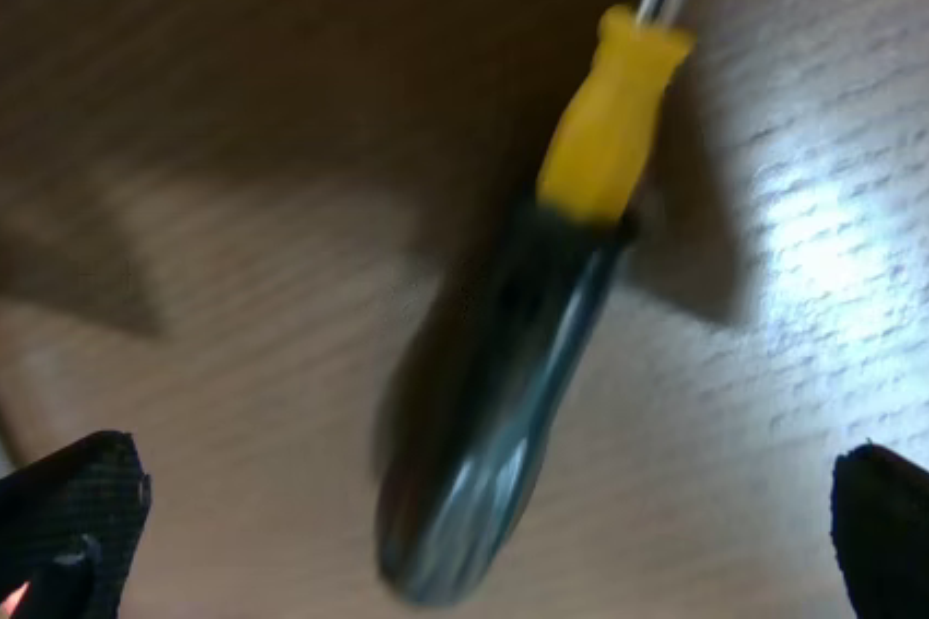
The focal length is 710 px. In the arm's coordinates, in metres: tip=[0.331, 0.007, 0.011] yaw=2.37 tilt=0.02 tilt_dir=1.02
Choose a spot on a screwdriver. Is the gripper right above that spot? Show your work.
Screwdriver: at (460, 477)
Spot straight below the gripper: (485, 453)
Error right in the image ≈ -0.004 m
Error up in the image ≈ -0.004 m
Image right, in the arm's axes = (cos(yaw), sin(yaw)) = (cos(2.37), sin(2.37)) = (-0.717, 0.697)
Image up, in the arm's axes = (-sin(yaw), cos(yaw)) = (-0.697, -0.717)
Move = error right × image right + error up × image up = -0.004 × (-0.717, 0.697) + (-0.004) × (-0.697, -0.717) = (0.006, 0.000) m
New position = tip + move = (0.331, 0.007) + (0.006, 0.000) = (0.337, 0.007) m
Distance to move = √(0.006² + 0.000²) = 0.006 m
Lined up (within 0.02 m)? 0.006 < 0.02, so yes
